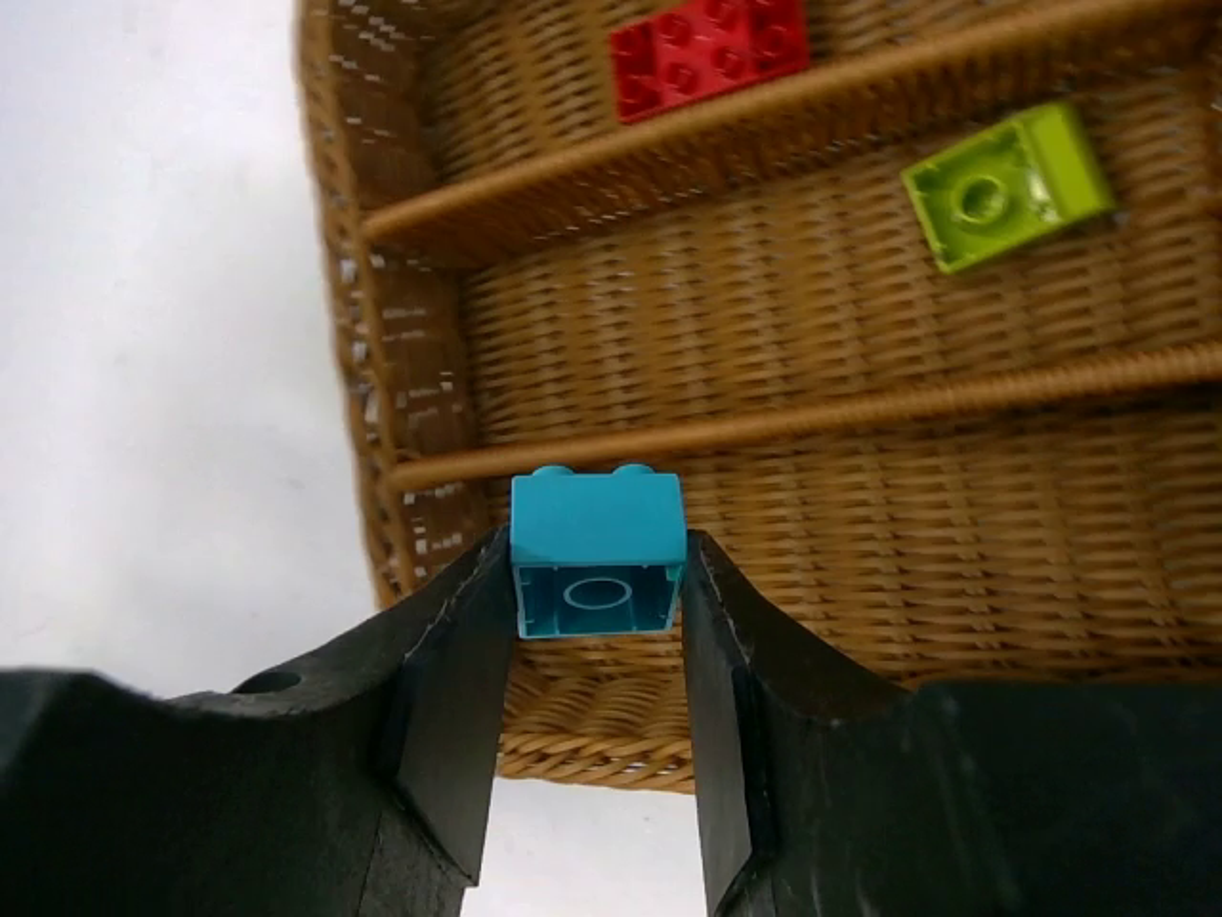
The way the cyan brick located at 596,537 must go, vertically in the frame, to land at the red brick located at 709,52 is up.
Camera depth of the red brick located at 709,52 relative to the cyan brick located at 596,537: farther.
